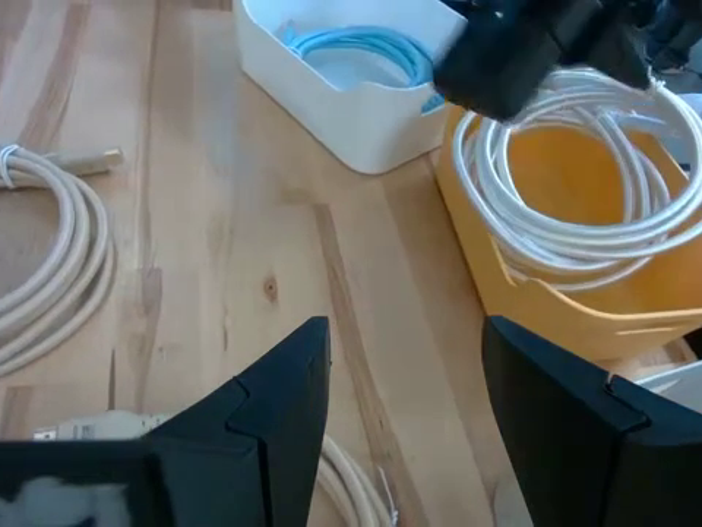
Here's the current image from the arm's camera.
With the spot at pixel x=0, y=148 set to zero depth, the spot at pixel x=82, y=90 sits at 3 inches.
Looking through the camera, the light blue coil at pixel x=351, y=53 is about 18 inches away.
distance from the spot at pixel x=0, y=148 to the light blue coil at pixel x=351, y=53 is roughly 12 inches
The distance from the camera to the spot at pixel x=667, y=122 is 12 inches.
